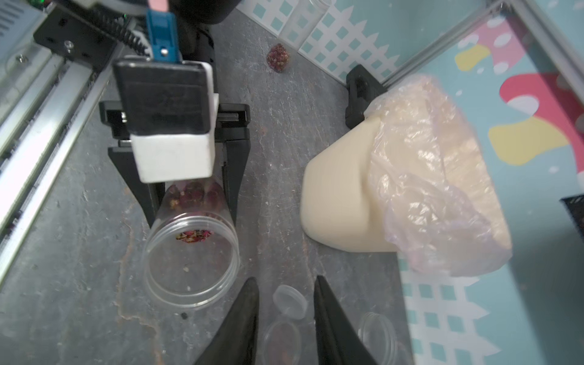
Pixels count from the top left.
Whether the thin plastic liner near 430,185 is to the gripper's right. yes
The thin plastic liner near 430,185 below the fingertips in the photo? No.
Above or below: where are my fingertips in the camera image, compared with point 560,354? The fingertips appear above point 560,354 in the camera image.
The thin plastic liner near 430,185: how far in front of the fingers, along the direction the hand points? In the gripper's forward direction, the gap from the tips to the thin plastic liner near 430,185 measures 4.7 inches.
